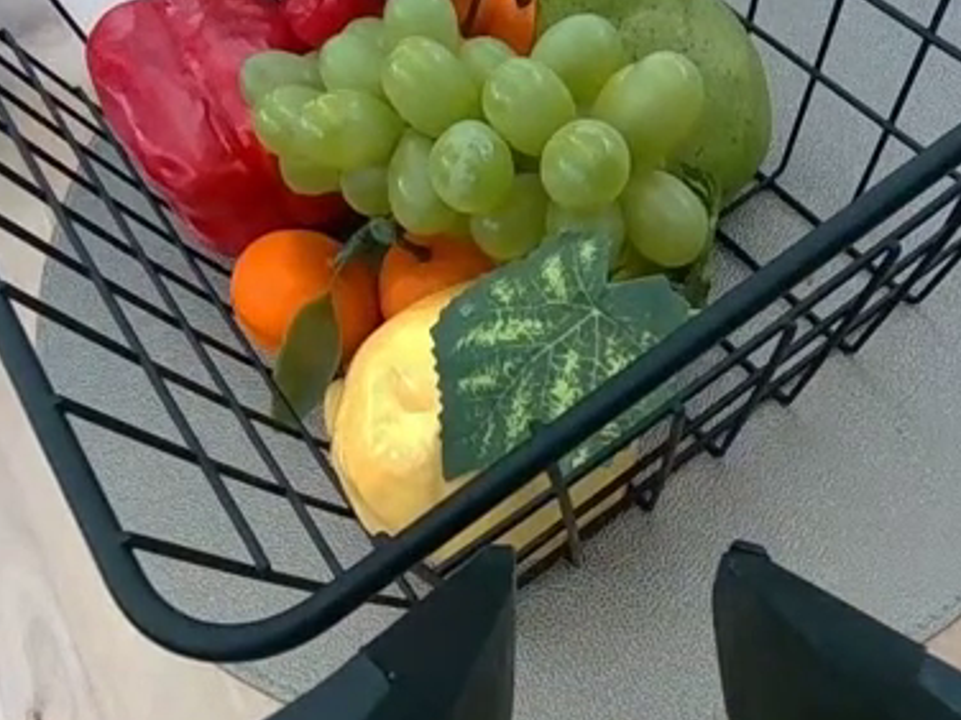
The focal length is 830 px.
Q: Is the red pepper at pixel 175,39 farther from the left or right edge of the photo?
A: right
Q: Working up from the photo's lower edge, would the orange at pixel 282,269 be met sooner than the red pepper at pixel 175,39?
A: yes
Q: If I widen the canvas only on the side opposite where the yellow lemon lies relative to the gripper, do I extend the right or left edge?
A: right
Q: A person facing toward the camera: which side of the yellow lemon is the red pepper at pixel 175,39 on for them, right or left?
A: right
